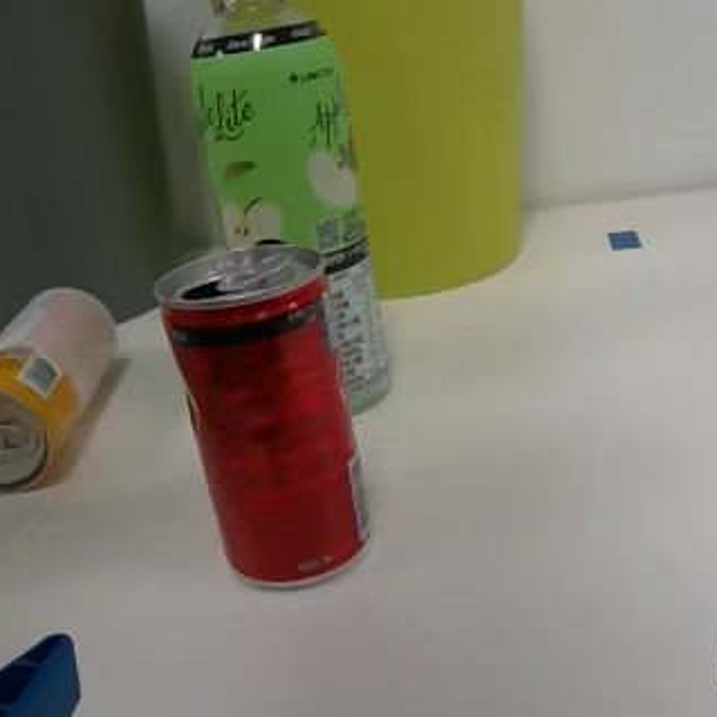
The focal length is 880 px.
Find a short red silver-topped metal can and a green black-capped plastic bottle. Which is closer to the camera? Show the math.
Short red silver-topped metal can: pixel (269, 417), depth ~ 26.6 cm
Green black-capped plastic bottle: pixel (287, 162), depth ~ 34.9 cm
Depths: 26.6 < 34.9
Answer: short red silver-topped metal can
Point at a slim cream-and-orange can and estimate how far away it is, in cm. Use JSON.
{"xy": [23, 393], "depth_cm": 37.0}
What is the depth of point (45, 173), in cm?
50.8
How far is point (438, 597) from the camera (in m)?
0.288
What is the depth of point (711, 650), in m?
0.251
